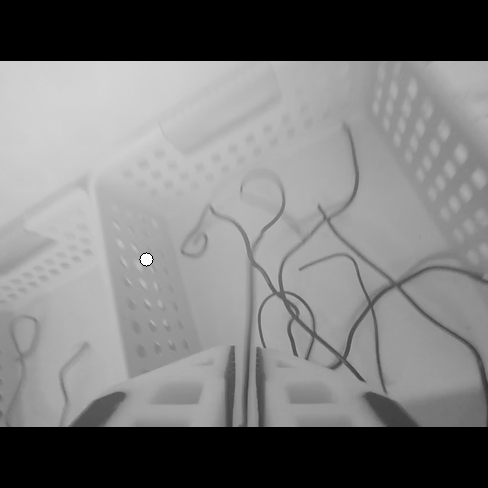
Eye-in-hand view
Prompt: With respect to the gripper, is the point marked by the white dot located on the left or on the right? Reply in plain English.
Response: Should be left.

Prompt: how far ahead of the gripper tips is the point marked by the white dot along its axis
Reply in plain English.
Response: I'd say 126 mm.

